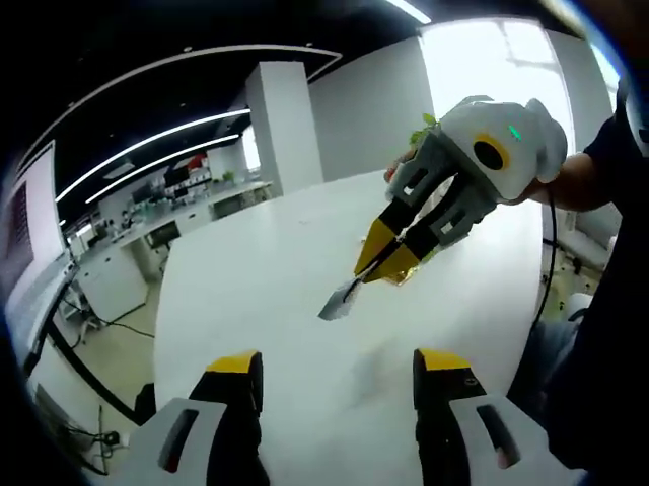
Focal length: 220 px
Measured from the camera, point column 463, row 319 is 20.9 centimeters away.
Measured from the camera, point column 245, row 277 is 37.5 centimeters away.
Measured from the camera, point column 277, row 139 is 243.4 centimeters away.
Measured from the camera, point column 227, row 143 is 443.6 centimeters away.
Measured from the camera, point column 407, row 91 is 200.9 centimeters away.
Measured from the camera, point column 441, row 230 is 15.8 centimeters away.
